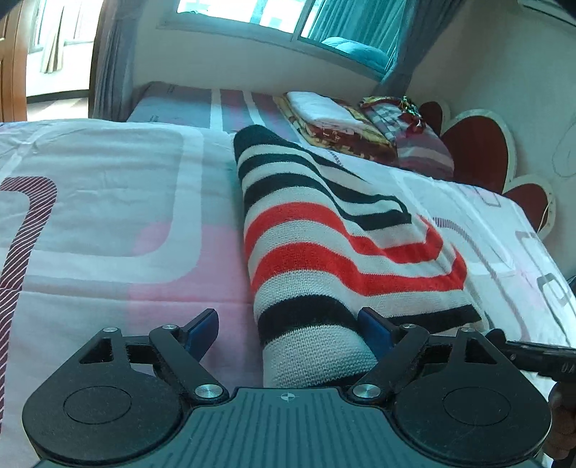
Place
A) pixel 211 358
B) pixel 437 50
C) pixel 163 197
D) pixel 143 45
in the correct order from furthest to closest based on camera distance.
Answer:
pixel 437 50, pixel 143 45, pixel 163 197, pixel 211 358

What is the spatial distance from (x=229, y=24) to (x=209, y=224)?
1.693 metres

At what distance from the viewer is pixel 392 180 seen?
1.455 feet

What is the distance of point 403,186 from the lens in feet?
1.453

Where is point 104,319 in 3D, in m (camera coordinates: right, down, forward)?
(-0.114, 0.043, 0.135)

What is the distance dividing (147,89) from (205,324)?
1608 mm

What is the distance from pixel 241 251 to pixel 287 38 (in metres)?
1.794

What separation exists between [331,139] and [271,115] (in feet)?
1.307

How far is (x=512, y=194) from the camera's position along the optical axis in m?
1.221

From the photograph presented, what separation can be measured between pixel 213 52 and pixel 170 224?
1656mm

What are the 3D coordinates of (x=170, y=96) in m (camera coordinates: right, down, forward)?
(-0.630, -0.817, 1.168)

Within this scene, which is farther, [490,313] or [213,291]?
[490,313]

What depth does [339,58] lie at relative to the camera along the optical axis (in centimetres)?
154.6

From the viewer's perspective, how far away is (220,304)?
17.2 centimetres

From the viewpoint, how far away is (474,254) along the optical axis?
0.371 meters

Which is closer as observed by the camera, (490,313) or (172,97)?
(490,313)

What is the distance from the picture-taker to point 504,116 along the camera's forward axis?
47.56 inches

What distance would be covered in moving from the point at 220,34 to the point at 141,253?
1.708m

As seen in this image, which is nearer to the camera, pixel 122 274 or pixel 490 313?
pixel 122 274

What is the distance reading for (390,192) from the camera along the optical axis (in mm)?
403

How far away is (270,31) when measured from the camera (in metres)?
1.304

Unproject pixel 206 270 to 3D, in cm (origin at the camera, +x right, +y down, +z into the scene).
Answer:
(-5.9, 1.5, 18.8)

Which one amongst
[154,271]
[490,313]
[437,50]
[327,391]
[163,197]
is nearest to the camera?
[327,391]
